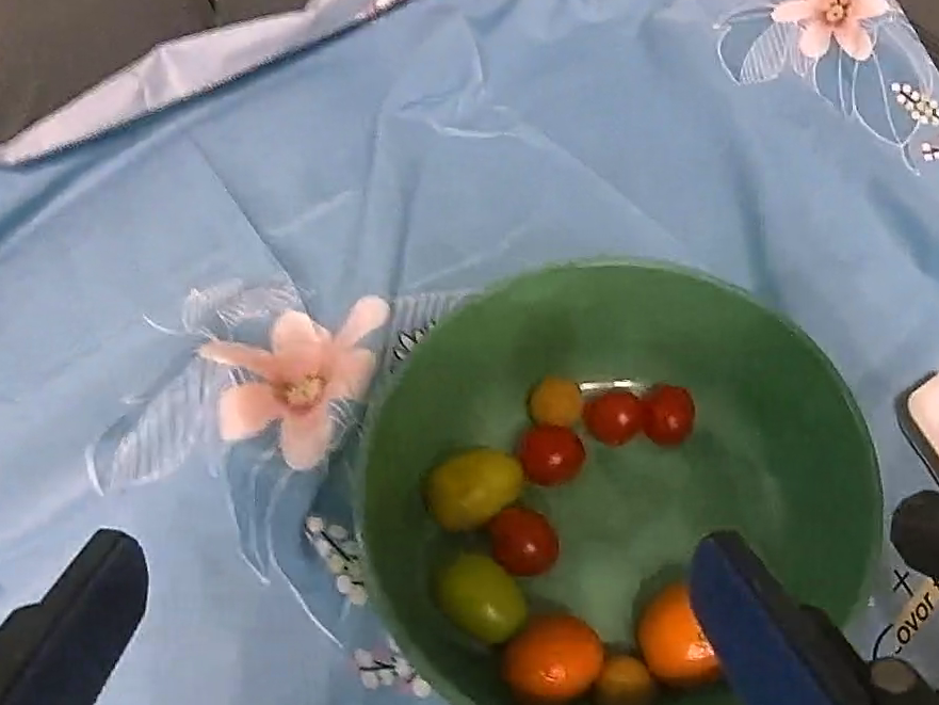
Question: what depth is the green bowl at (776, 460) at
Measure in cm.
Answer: Depth: 27.4 centimeters.

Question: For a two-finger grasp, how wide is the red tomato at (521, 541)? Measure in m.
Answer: Looks like 0.033 meters.

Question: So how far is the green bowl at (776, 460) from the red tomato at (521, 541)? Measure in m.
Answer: They're about 0.127 meters apart.

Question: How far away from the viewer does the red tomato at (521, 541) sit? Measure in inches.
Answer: Around 10.6 inches.

